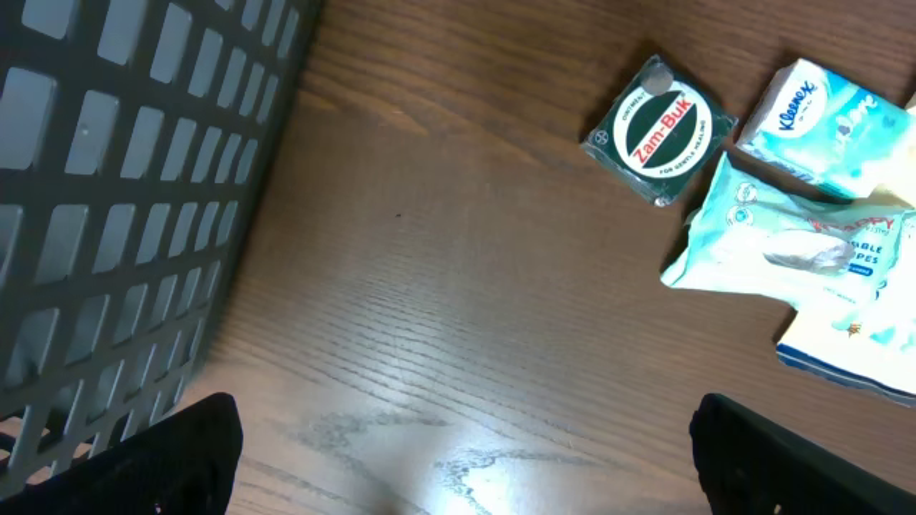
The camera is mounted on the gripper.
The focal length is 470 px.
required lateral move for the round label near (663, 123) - Right
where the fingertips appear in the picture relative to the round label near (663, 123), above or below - Below
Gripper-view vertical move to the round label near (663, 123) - Up
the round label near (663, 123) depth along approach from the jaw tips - 20 cm
